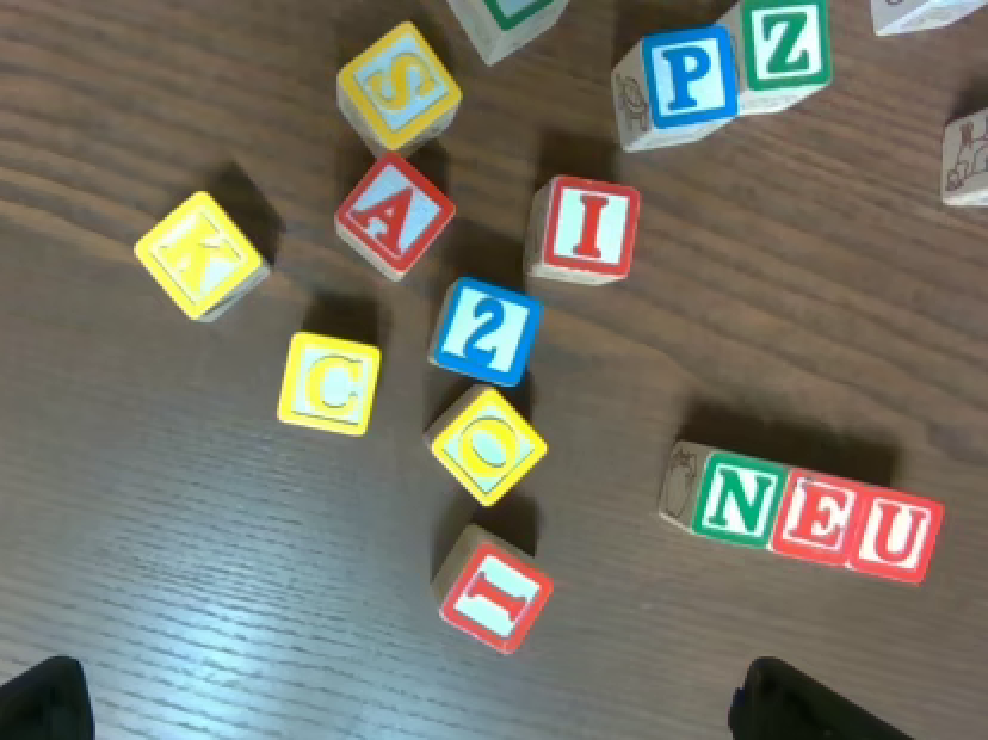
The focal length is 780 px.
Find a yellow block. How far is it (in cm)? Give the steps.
Pixel: (335, 366)
Edges: (284, 375), (373, 393)
Size in the image = √((373 − 284)² + (393 − 375)²) = 91 px
Real size ≈ 2.9 cm
Distance = focal length × real size / size in the image = 780 × 2.9 / 91 = 24.9 cm
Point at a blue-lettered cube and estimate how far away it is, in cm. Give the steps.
Pixel: (488, 321)
Edges: (439, 318), (530, 346)
Size in the image = √((530 − 439)² + (346 − 318)²) = 95 px
Real size ≈ 3.1 cm
Distance = focal length × real size / size in the image = 780 × 3.1 / 95 = 25.5 cm
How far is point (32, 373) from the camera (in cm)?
27.5
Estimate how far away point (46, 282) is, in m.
0.272
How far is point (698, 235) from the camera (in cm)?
28.7
